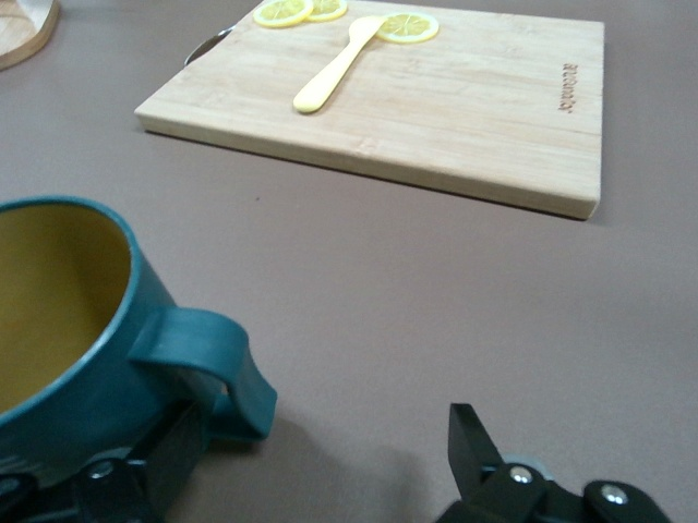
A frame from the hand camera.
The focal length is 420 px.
- In the gripper's own coordinates, how far up or down is the cutting board @ (483, 111) from its approach axis?
[a] up: 159 mm
[b] down: 159 mm
- a
- In the gripper's own coordinates, how far up or down is the dark teal cup @ (100, 349) from its approach axis?
[a] up: 48 mm
[b] down: 48 mm
- a
- For the next grasp on the dark teal cup @ (100, 349), shift left or shift right?
[a] right
[b] left
- b
- Robot, how far forward along the tool axis is the cutting board @ (483, 111) from your fingertips?
[a] 148 mm
[b] 82 mm
[c] 45 mm
[d] 266 mm
- a
- What's the left-right separation from the fingertips to the cutting board @ (483, 111)?
[a] right: 103 mm
[b] left: 103 mm
- a
